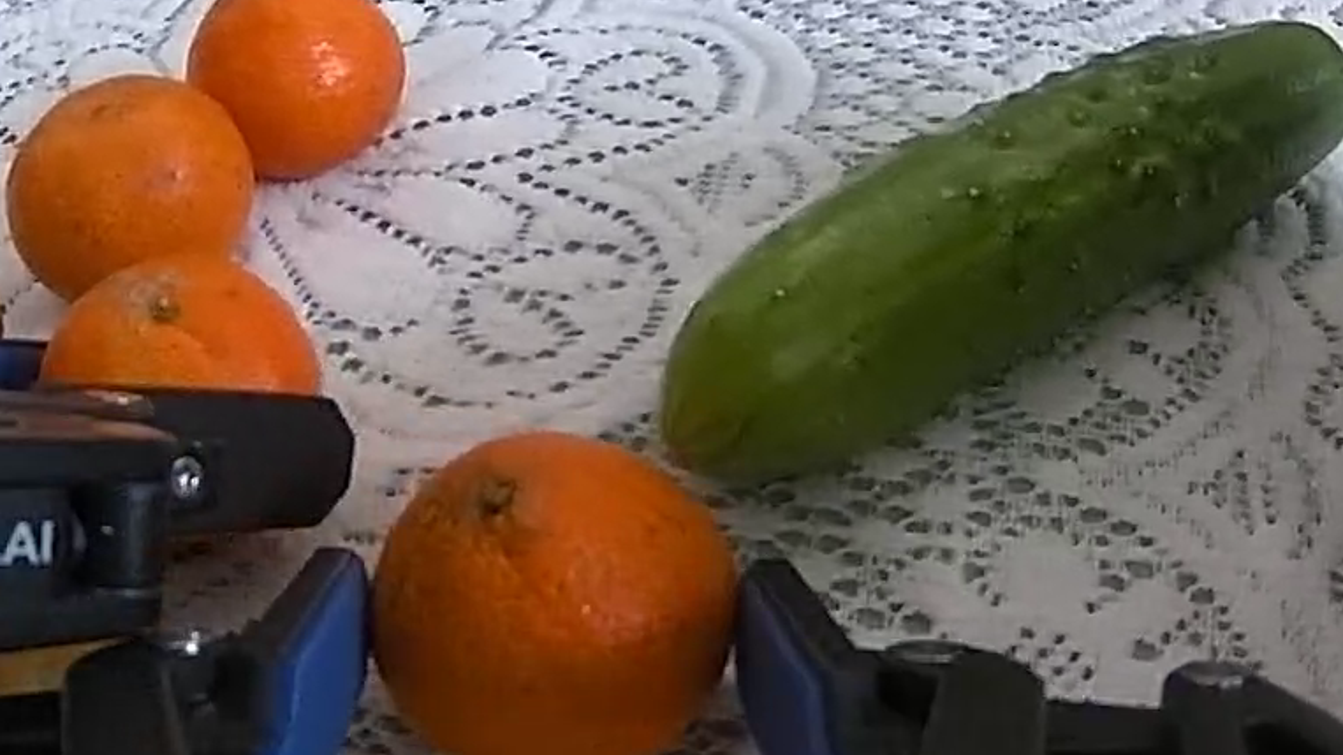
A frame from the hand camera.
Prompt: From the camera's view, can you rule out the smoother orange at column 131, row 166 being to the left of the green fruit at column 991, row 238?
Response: no

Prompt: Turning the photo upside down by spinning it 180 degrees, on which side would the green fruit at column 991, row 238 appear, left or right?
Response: left

